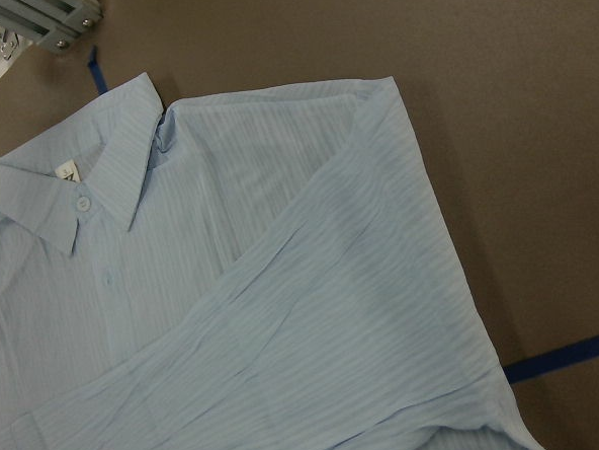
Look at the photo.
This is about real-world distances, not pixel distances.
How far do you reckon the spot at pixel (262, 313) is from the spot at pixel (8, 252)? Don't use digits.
two hundred seventy-six millimetres
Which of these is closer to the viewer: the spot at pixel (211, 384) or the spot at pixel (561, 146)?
the spot at pixel (561, 146)
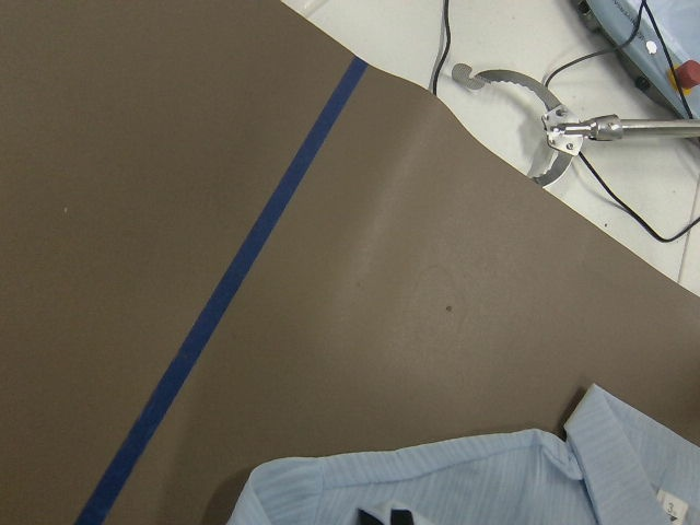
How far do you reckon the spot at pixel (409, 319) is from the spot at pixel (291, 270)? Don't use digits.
seventy-five millimetres
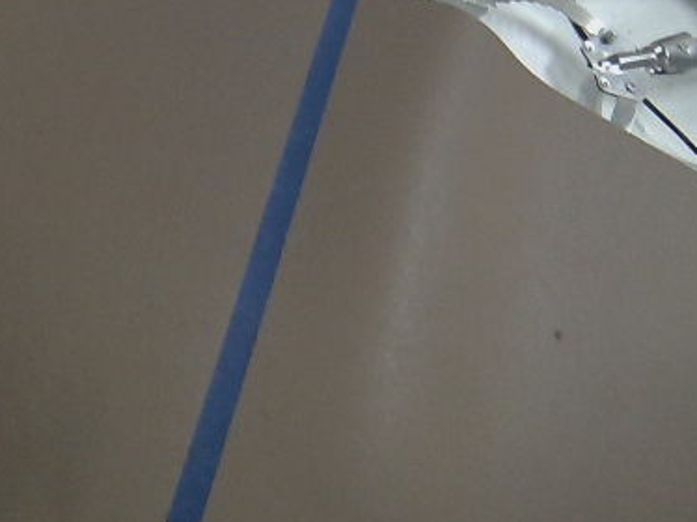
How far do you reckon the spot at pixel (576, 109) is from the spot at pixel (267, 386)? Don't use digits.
two hundred six millimetres
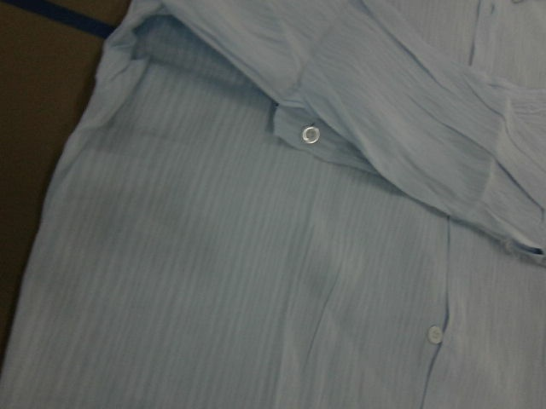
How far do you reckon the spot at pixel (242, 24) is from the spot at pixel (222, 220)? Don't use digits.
one hundred thirty millimetres
